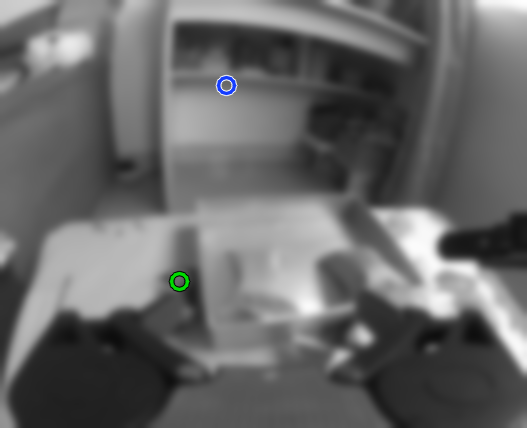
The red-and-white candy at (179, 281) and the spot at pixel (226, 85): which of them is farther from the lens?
The spot at pixel (226, 85)
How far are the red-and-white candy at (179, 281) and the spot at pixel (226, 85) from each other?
100.8 cm
